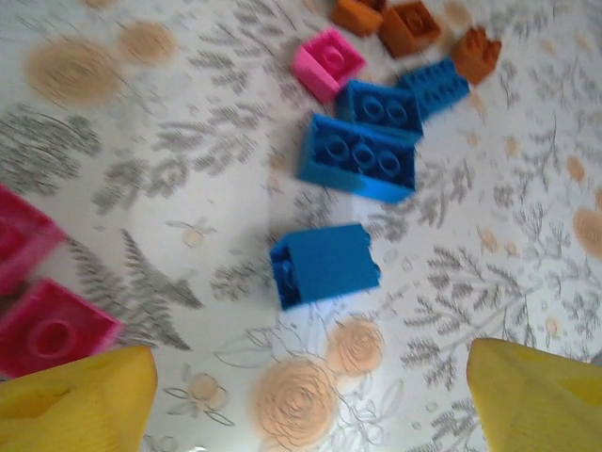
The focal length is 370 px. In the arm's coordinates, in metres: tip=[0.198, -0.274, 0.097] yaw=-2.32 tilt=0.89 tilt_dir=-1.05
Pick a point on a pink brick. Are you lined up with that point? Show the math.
Pink brick: at (327, 61)
Where the gripper would land if lowered vertically: (248, 368)
Gap right in the image ≈ 0.034 m
Gap up in the image ≈ 0.165 m
Image right, in the arm's axes = (cos(yaw), sin(yaw)) = (cos(-2.32), sin(-2.32)) = (-0.681, -0.732)
Image up, in the arm's axes = (-sin(yaw), cos(yaw)) = (0.732, -0.681)
Move = gap right × image right + gap up × image up = 0.034 × (-0.681, -0.732) + 0.165 × (0.732, -0.681) = (0.098, -0.137) m
Goal = tip + move = (0.198, -0.274) + (0.098, -0.137) = (0.296, -0.411) m
Distance to move = √(0.098² + (-0.137)²) = 0.168 m
Lined up (within 0.02 m)? 0.168 ≥ 0.02, so no
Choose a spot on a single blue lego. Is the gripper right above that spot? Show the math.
Single blue lego: at (324, 266)
Where the gripper would land if lowered vertically: (248, 368)
Gap right in the image ≈ 0.026 m
Gap up in the image ≈ 0.040 m
Image right, in the arm's axes = (cos(yaw), sin(yaw)) = (cos(-2.32), sin(-2.32)) = (-0.681, -0.732)
Image up, in the arm's axes = (-sin(yaw), cos(yaw)) = (0.732, -0.681)
Move = gap right × image right + gap up × image up = 0.026 × (-0.681, -0.732) + 0.040 × (0.732, -0.681) = (0.012, -0.046) m
Goal = tip + move = (0.198, -0.274) + (0.012, -0.046) = (0.210, -0.320) m
Distance to move = √(0.012² + (-0.046)²) = 0.048 m
Lined up (within 0.02 m)? 0.048 ≥ 0.02, so no
